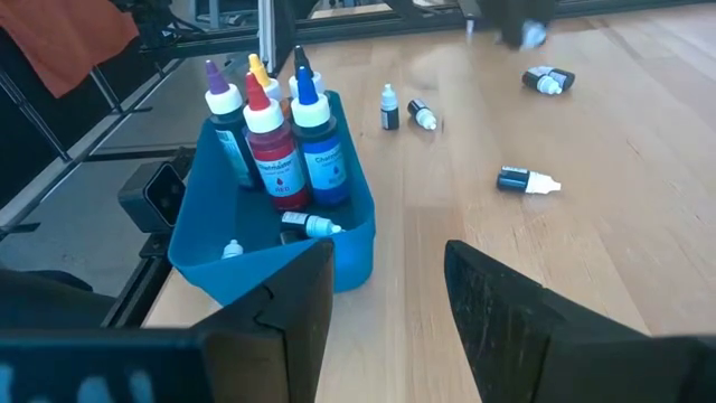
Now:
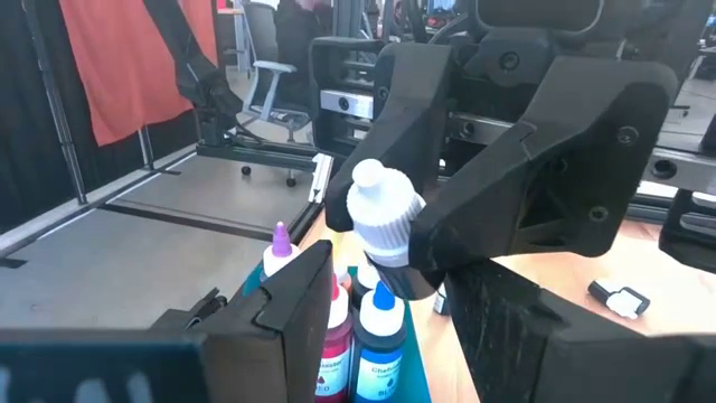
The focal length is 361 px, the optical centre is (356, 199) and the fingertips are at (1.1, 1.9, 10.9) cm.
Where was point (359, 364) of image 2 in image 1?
[305, 159]
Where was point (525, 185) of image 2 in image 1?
out of view
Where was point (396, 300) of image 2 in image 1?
[319, 94]
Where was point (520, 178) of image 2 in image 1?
out of view
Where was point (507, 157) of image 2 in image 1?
out of view
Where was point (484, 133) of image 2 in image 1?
out of view
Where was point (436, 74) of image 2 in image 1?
out of view
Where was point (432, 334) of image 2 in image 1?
[378, 147]
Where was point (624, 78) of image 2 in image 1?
out of view
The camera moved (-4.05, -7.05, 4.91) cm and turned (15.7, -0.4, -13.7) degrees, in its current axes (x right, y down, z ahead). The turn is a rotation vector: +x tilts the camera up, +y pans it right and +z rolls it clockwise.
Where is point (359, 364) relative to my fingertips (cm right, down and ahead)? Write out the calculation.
In image 1: (305, 159)
Lens distortion: small
With the camera's turn undone = (305, 159) rotated by (-15.7, 0.4, 13.7) degrees = (307, 247)
Disparity in y = 247 − 364 = -117 px
Pixels from centre = 247 − 199 = 48 px
Depth = (focal length × move down − pixels from centre × move ahead) ÷ disparity = (361 × (-7.05) − 48 × 4.91) ÷ (-117) = (-2545.05 − 235.68) ÷ (-117) = -2780.73 ÷ (-117) = 23.8 cm
Right of the camera = (x − centre x) × depth ÷ focal length = (359 − 356) × 23.8 ÷ 361 = 0.2 cm
Down from the camera = (y − centre y) × depth ÷ focal length = (364 − 199) × 23.8 ÷ 361 = 10.9 cm
From the fingertips = (right, down, depth) − fingertips = (0.2, 10.9, 23.8) − (1.1, 1.9, 10.9) = (-0.9, 9.0, 12.9) cm
Would closing now pinch that exact spot? no
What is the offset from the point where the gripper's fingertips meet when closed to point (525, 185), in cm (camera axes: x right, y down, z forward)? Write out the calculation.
In image 1: out of view, so can't triangulate
Depth by eye ≈ 9.4 cm
Right of the camera = (x − centre x) × depth ÷ focal length = (525 − 356) × 9.4 ÷ 361 = 4.4 cm
Down from the camera = (y − centre y) × depth ÷ focal length = (185 − 199) × 9.4 ÷ 361 = -0.4 cm
From the fingertips = (right, down, depth) − fingertips = (4.4, -0.4, 9.4) − (1.1, 1.9, 10.9) = (3.3, -2.3, -1.5) cm
Would closing now pinch that exact spot? no
